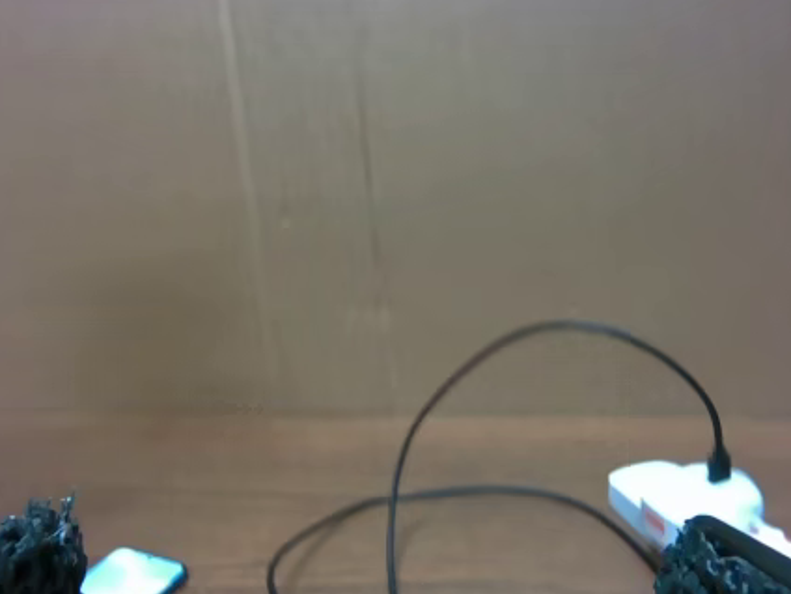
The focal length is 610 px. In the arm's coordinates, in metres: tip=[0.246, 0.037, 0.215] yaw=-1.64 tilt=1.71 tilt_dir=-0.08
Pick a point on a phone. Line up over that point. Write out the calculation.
Phone: pixel (133, 578)
Where the gripper would land: below the picture
Gap right in the picture ≈ -0.211 m
Gap up in the picture ≈ 0.283 m
Picture right, in the arm's axes = (cos(yaw), sin(yaw)) = (cos(-1.64), sin(-1.64)) = (-0.069, -0.998)
Picture up, in the arm's axes = (-sin(yaw), cos(yaw)) = (0.998, -0.069)
Move = gap right × picture right + gap up × picture up = -0.211 × (-0.069, -0.998) + 0.283 × (0.998, -0.069) = (0.297, 0.191) m
Target = tip + move = (0.246, 0.037) + (0.297, 0.191) = (0.543, 0.228) m
Distance to move = √(0.297² + 0.191²) = 0.353 m
Already lined up (within 0.02 m)? 0.353 ≥ 0.02, so no
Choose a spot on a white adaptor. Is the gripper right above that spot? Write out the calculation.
White adaptor: pixel (663, 492)
Where the gripper would land: below the picture
Gap right in the picture ≈ 0.159 m
Gap up in the picture ≈ 0.264 m
Picture right, in the arm's axes = (cos(yaw), sin(yaw)) = (cos(-1.64), sin(-1.64)) = (-0.069, -0.998)
Picture up, in the arm's axes = (-sin(yaw), cos(yaw)) = (0.998, -0.069)
Move = gap right × picture right + gap up × picture up = 0.159 × (-0.069, -0.998) + 0.264 × (0.998, -0.069) = (0.253, -0.177) m
Target = tip + move = (0.246, 0.037) + (0.253, -0.177) = (0.499, -0.140) m
Distance to move = √(0.253² + (-0.177)²) = 0.309 m
Lined up (within 0.02 m)? 0.309 ≥ 0.02, so no
